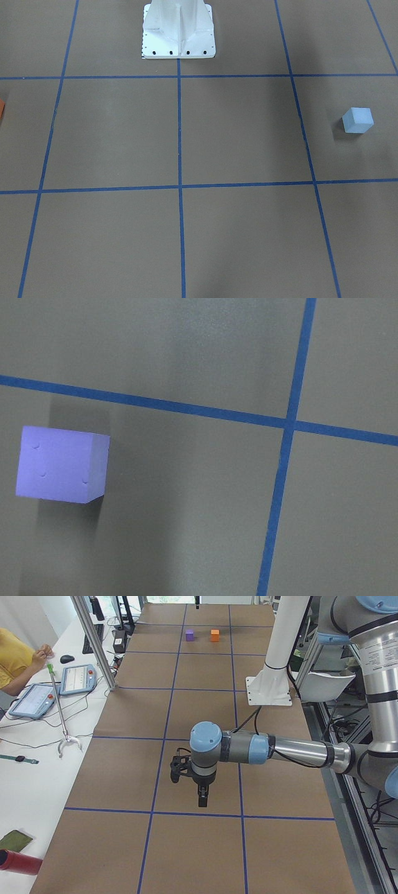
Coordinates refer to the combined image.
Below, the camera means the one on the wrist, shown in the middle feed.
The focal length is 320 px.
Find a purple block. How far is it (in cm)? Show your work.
Pixel: (62, 465)
Edge pixels: (19, 460), (105, 470)
Apparent size = sqrt((105 - 19)**2 + (470 - 460)**2) = 87 px
Physical size ~ 8.0 cm
Distance from the camera = focal length * physical size / apparent size = 320 * 8.0 / 87 = 29.4 cm
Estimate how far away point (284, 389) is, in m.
0.327
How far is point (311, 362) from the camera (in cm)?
32.6
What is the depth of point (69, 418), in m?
0.334
